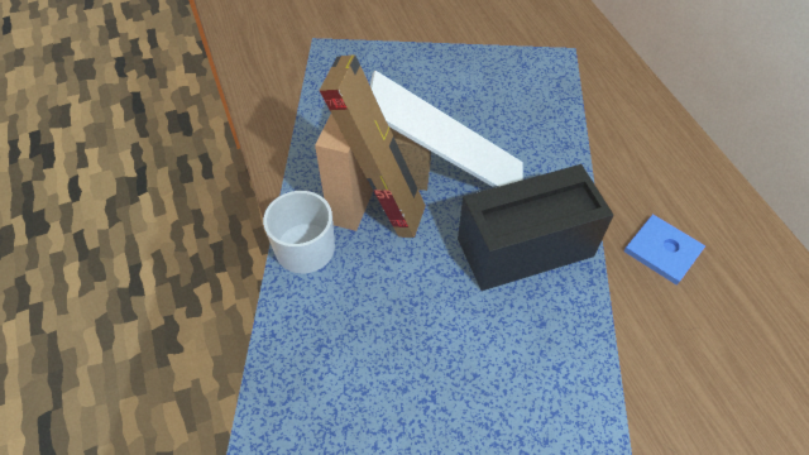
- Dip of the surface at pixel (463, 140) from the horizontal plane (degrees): 36°
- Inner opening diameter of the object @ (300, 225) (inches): 2.4 inches
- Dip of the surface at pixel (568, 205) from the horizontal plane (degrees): 0°
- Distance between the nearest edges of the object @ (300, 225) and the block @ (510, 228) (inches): 5.0 inches
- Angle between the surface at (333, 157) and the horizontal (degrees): 90°
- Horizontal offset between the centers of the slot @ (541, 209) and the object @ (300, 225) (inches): 9.2 inches
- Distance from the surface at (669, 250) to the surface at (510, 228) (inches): 7.5 inches
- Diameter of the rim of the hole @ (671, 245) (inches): 0.7 inches
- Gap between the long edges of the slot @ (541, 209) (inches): 1.3 inches
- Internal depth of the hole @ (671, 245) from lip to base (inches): 0.3 inches
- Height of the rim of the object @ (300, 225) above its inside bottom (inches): 2.1 inches
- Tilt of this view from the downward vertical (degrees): 34°
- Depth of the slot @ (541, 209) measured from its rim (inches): 0.3 inches
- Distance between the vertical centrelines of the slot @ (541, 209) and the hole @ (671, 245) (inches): 5.8 inches
